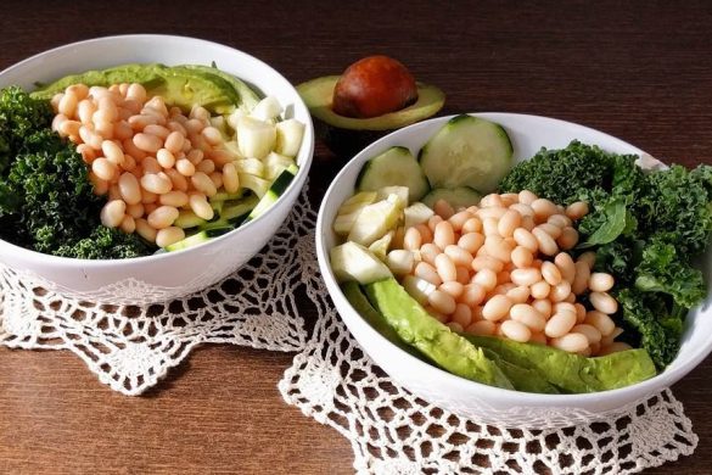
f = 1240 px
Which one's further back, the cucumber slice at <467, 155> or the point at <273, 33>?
point at <273, 33>
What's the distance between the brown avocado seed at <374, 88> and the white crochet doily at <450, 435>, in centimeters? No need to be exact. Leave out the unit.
21
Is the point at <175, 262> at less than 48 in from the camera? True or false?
True
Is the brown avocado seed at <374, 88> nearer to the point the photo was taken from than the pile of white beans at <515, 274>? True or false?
False
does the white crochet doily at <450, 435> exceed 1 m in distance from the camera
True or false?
False
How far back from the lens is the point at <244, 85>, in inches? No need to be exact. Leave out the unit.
25
